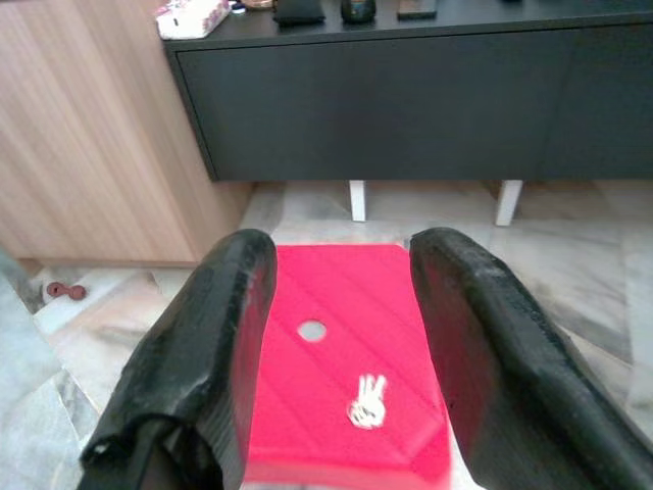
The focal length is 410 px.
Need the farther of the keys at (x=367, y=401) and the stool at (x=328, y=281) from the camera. the stool
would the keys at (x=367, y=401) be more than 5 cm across no
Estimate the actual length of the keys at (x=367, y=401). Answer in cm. 5.0 cm
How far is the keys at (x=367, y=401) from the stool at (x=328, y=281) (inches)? 6.2 in
